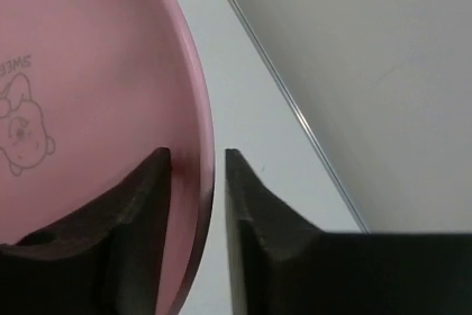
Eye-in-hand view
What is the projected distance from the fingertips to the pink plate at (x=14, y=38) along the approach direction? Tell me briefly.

Around 51mm forward.

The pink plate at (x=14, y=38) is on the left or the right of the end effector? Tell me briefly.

Left, as far as I can tell.

